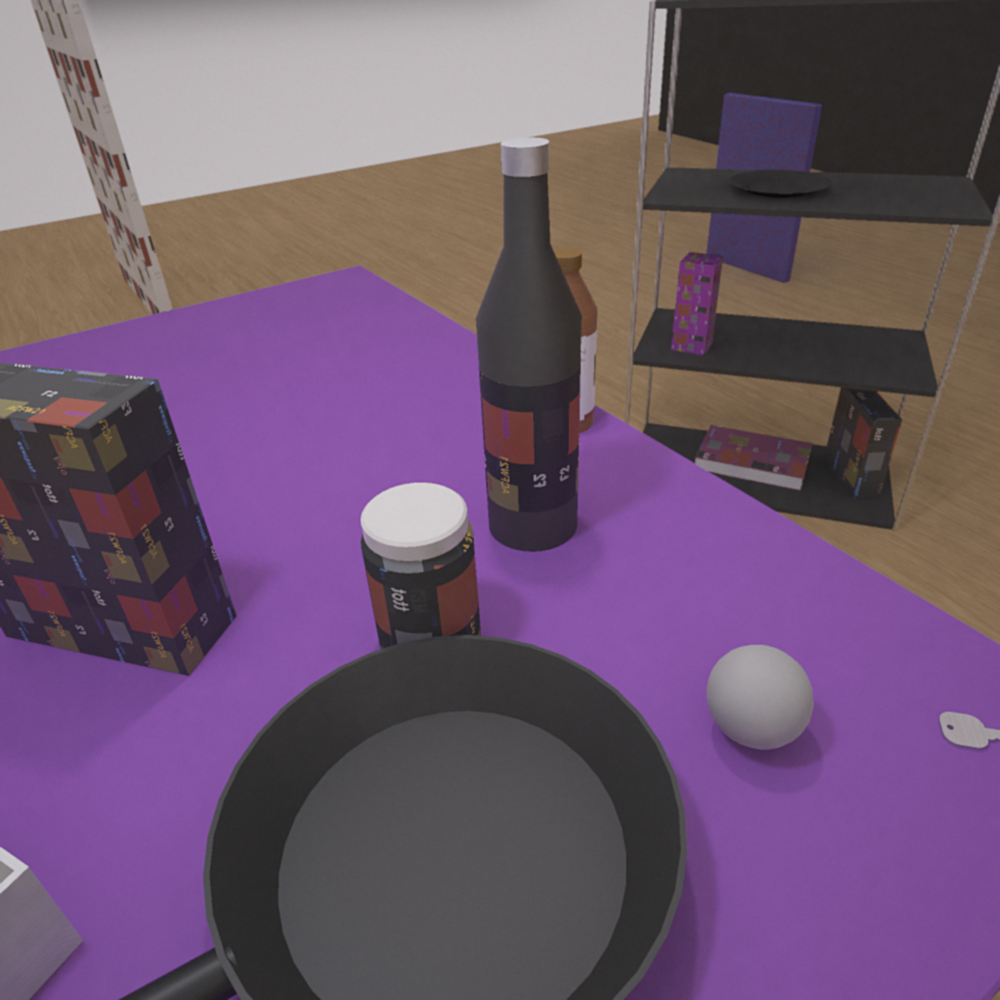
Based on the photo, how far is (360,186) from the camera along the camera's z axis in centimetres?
430.8

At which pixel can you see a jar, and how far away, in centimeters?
(420,564), 46.5 centimeters

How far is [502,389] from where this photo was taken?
54.5cm

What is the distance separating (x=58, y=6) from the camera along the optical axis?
2193 millimetres

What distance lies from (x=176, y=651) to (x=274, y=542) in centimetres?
15.1

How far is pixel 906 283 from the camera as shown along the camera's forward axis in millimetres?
2761

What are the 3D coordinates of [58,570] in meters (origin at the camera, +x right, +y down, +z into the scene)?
(-0.288, 0.046, 0.499)

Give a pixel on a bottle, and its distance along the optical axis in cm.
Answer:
(529,368), 52.9 cm

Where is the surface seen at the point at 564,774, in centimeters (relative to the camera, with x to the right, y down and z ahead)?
(3.8, 16.1, 44.9)

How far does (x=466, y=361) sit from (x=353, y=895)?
646 millimetres

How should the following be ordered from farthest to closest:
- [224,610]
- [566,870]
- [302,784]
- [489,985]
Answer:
[224,610] > [302,784] > [566,870] > [489,985]

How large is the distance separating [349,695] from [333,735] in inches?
0.98

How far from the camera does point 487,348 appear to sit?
536 millimetres

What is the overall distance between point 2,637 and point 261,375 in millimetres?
437

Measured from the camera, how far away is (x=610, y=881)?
39.6cm

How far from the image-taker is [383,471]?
28.80 inches

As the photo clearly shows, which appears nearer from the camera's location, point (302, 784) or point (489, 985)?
point (489, 985)

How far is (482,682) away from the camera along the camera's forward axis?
48.7 centimetres
